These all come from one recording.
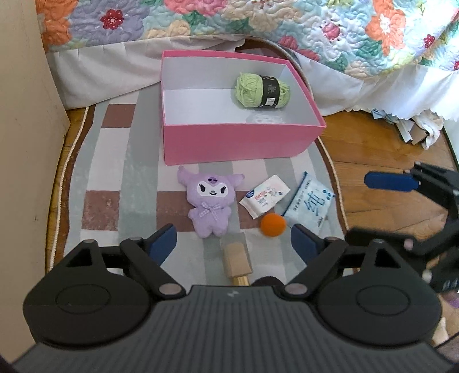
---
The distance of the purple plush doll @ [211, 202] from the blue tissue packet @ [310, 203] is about 19.1cm.
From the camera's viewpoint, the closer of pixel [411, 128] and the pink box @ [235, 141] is the pink box @ [235, 141].
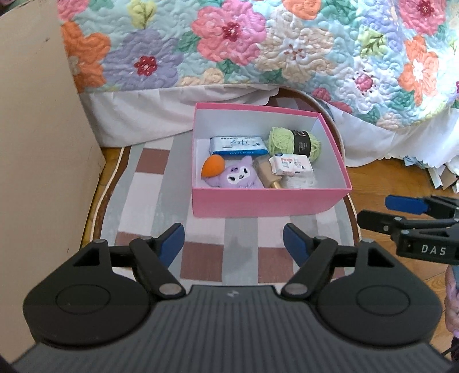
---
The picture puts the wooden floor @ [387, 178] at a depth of 53.3cm.
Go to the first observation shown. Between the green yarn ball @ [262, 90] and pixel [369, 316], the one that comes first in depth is pixel [369, 316].
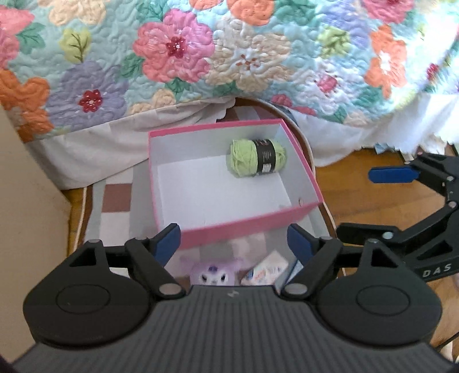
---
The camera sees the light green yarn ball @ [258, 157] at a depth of 42.7cm.
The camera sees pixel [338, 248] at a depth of 8.1cm.
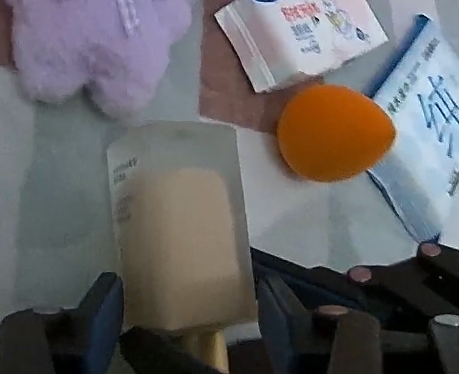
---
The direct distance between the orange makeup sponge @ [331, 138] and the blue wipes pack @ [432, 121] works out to 10.1cm.
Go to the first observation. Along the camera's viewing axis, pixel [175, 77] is 40.8cm out.
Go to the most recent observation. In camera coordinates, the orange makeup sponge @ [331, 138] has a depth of 19.8cm.
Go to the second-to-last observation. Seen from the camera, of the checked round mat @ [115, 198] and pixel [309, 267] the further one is the checked round mat @ [115, 198].
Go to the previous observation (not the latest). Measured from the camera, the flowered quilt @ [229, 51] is 30.9cm away.
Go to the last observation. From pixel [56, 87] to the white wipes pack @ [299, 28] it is 10.8cm.
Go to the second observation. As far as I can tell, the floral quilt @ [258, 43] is 34.7cm from the camera.
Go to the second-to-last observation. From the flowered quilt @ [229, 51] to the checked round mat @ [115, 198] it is 35.6cm.
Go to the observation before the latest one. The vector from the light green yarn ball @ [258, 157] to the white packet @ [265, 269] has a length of 21.8cm.
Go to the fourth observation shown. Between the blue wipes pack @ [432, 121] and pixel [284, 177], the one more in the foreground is pixel [284, 177].
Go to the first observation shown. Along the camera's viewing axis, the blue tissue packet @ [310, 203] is 37.9cm out.
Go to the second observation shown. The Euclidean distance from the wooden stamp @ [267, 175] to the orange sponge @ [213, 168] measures 10.9cm.
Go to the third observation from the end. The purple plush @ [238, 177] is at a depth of 40.2cm.
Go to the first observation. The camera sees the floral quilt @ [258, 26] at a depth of 36.9cm.
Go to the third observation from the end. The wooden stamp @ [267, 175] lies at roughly 42.5cm from the camera.
